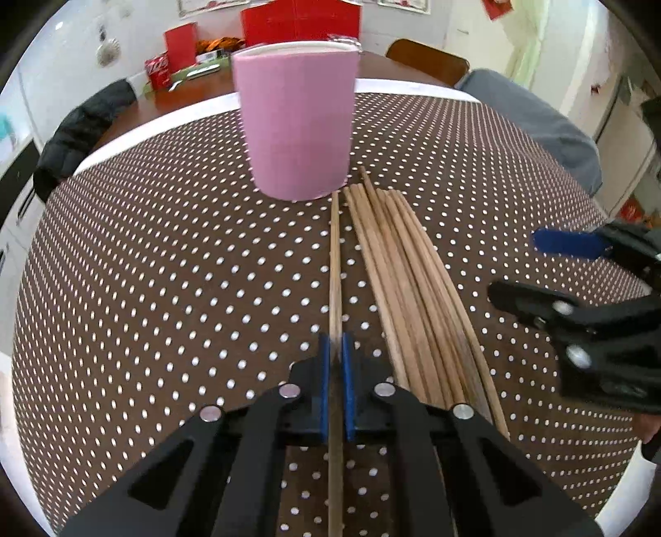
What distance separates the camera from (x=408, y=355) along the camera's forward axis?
0.401ft

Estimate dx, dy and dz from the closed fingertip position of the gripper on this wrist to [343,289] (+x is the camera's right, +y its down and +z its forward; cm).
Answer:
(0.7, -2.7, 1.6)

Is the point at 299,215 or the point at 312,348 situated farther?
the point at 299,215

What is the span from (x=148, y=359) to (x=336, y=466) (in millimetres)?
118

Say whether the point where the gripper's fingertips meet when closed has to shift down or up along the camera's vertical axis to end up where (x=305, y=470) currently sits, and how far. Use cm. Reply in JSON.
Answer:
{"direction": "down", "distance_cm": 5.7}

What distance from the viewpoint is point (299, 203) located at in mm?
182

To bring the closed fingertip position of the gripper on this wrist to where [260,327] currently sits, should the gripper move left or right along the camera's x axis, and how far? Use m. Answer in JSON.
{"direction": "left", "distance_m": 0.039}

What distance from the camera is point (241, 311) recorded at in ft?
0.45

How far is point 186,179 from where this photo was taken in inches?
7.68

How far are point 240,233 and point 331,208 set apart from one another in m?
0.07

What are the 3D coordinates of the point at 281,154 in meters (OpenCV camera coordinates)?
(-0.033, -0.080, 0.152)

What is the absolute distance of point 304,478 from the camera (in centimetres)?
9.2

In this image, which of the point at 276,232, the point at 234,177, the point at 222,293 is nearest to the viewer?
the point at 222,293

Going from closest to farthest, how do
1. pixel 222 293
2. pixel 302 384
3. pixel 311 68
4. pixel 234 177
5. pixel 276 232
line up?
pixel 302 384 < pixel 311 68 < pixel 222 293 < pixel 276 232 < pixel 234 177

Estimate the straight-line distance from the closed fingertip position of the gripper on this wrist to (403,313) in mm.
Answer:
41

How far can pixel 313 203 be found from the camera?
18.2 centimetres

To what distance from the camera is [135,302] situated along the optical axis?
0.432ft

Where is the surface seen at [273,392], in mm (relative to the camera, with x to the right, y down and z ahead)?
(-19, 37, 75)

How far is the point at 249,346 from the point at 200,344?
0.03 m

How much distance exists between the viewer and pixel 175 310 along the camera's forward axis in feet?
0.43

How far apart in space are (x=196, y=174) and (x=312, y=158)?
126 millimetres

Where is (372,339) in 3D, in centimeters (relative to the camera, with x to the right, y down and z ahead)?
(2.1, 3.3, 13.1)

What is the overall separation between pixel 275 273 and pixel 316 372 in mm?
77

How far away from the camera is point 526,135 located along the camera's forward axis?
33.4 cm

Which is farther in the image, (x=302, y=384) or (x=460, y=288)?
(x=460, y=288)

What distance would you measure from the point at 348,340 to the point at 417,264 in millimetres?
69
